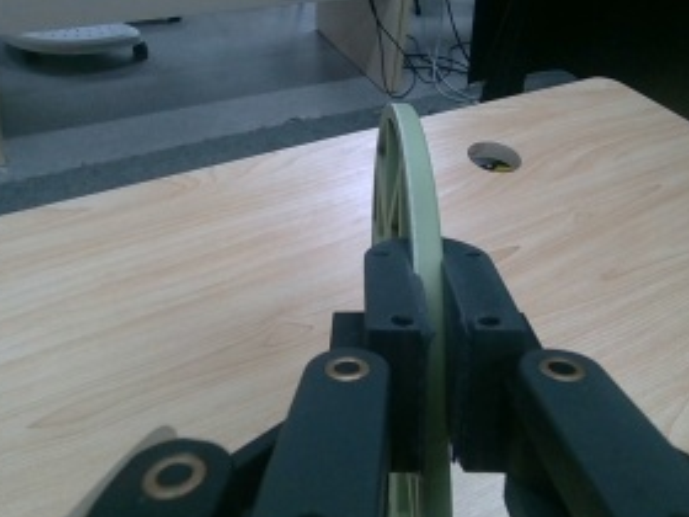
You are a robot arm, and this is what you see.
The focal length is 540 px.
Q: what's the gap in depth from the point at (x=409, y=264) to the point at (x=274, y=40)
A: Roughly 189.0 cm.
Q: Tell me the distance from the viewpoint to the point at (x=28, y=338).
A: Roughly 31.7 cm.
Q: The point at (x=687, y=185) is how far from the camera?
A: Roughly 46.5 cm.
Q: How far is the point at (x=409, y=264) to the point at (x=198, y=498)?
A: Roughly 5.6 cm.
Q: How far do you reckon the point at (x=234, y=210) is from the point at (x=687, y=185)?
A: Roughly 39.7 cm.
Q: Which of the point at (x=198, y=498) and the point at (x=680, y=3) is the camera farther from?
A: The point at (x=680, y=3).
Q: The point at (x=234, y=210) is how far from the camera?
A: Roughly 40.8 cm.
